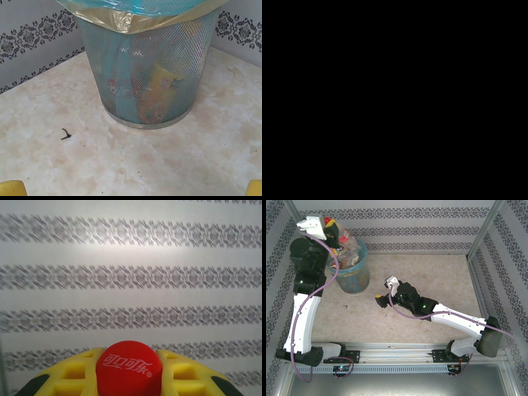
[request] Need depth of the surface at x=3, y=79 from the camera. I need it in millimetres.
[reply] 613 millimeters.
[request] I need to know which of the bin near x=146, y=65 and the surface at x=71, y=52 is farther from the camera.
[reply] The surface at x=71, y=52.
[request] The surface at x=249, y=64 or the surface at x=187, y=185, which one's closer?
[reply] The surface at x=187, y=185.
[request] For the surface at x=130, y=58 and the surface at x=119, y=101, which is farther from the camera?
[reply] The surface at x=119, y=101.
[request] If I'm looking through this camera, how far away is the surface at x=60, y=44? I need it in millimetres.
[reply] 685 millimeters.
